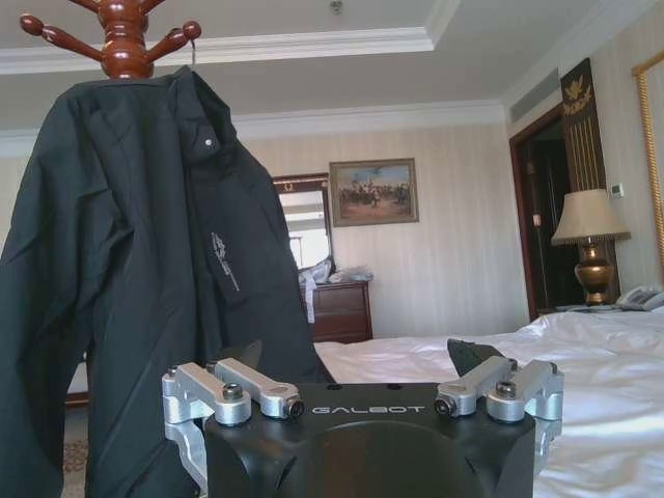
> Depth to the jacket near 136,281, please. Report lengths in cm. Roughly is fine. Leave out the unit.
56
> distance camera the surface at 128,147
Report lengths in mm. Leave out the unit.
559
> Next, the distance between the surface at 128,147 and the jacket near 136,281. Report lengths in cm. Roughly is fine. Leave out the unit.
18
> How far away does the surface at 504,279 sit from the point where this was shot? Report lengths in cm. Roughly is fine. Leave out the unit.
392
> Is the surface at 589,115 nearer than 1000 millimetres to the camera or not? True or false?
false
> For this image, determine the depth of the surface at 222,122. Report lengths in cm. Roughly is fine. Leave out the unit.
76
